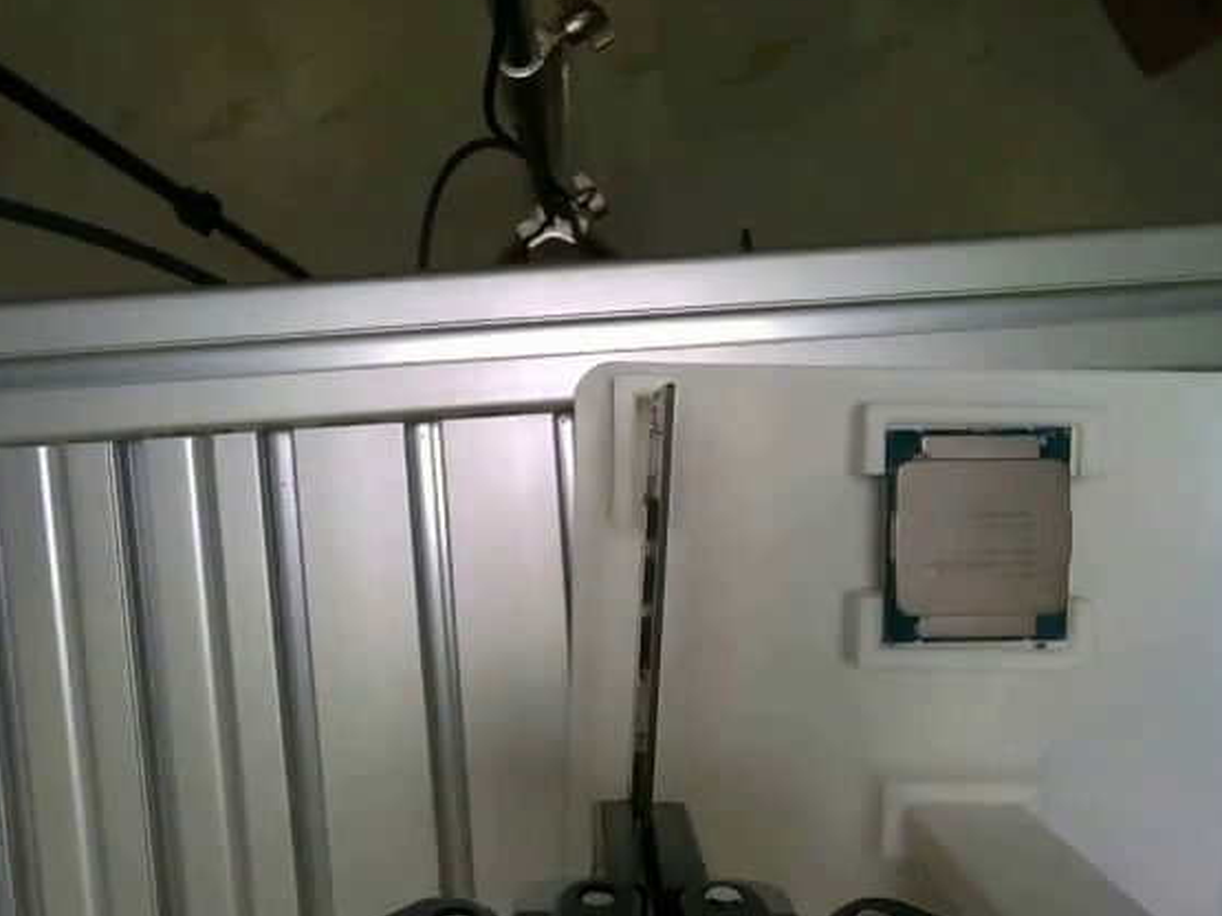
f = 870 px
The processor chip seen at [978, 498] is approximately 4.3 cm in width.
